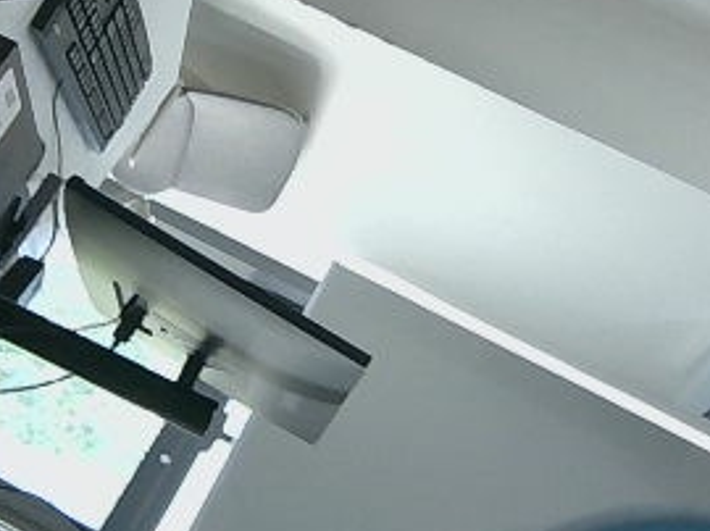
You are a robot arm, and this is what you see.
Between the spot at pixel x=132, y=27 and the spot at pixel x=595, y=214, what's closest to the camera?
spot at pixel x=132, y=27

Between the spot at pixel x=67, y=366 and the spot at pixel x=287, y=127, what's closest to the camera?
spot at pixel x=67, y=366

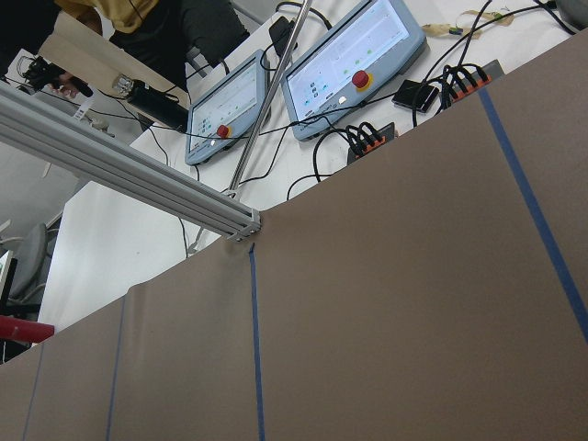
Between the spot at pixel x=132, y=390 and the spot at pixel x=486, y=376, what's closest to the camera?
spot at pixel x=486, y=376

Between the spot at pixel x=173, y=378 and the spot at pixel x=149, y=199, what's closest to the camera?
spot at pixel x=149, y=199

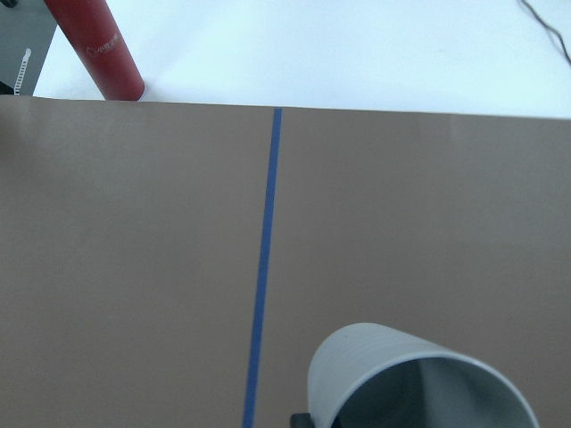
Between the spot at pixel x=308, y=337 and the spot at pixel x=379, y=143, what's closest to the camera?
spot at pixel x=308, y=337

